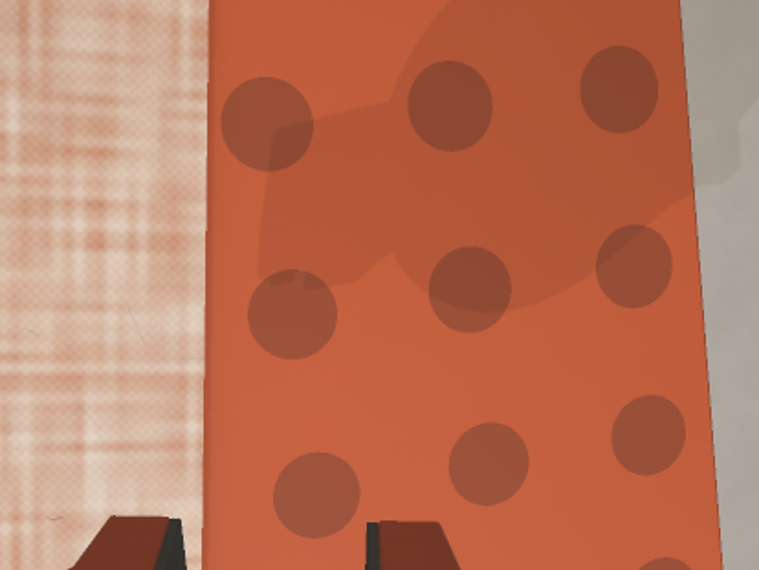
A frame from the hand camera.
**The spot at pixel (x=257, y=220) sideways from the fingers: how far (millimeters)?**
10 millimeters to the left

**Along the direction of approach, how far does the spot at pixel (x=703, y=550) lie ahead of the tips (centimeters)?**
6.6 centimeters

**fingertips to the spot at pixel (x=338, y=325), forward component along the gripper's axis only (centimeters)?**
7.0 centimeters

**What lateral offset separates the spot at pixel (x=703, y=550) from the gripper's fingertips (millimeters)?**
103 millimeters to the right

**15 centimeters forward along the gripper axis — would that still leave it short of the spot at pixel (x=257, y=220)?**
no

